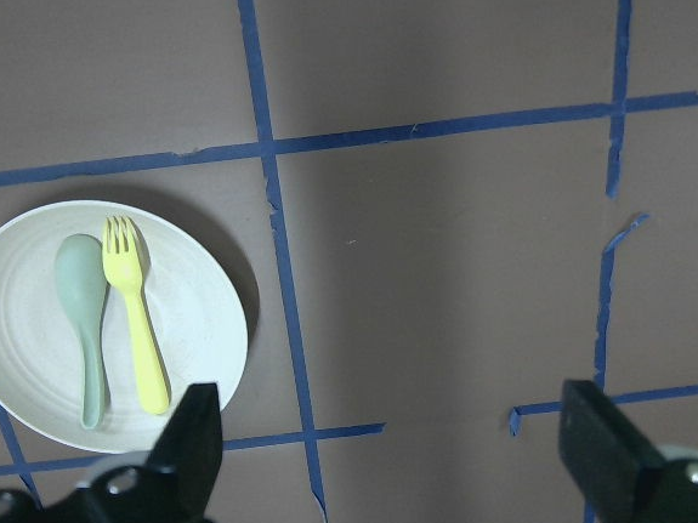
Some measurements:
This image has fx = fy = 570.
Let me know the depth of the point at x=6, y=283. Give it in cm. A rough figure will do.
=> 41cm
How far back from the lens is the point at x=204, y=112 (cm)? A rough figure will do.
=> 37cm
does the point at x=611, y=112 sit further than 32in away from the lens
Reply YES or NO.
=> NO
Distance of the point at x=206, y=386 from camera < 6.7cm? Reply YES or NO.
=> NO
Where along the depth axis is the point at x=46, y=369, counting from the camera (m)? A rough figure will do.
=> 0.43m
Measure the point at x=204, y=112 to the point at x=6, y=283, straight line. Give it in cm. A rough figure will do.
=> 19cm
